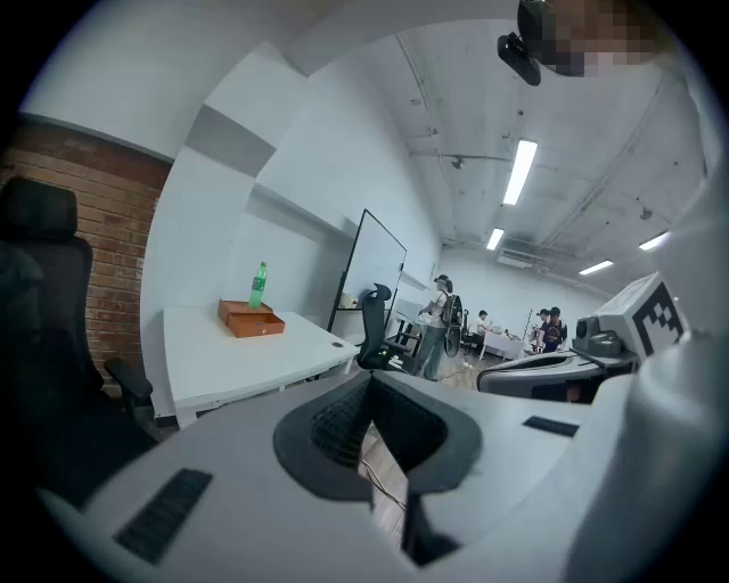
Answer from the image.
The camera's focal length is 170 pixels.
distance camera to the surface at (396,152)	6ft
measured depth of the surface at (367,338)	5ft
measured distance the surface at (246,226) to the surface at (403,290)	9ft
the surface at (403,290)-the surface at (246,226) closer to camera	the surface at (246,226)
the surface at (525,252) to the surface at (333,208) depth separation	7ft
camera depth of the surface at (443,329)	7ft
